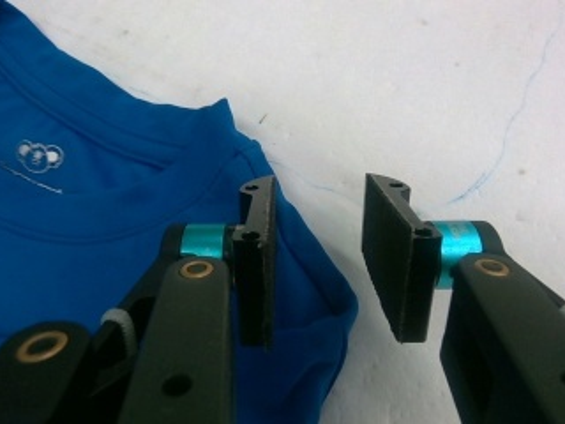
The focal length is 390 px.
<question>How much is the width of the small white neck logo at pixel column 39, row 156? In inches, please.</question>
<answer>0.4in.</answer>
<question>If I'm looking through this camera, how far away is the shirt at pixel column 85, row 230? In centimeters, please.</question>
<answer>12.0cm.</answer>
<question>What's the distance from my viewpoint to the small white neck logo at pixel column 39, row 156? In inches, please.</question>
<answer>5.2in.</answer>
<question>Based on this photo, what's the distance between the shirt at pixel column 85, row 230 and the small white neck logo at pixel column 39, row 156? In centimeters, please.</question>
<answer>3.5cm.</answer>
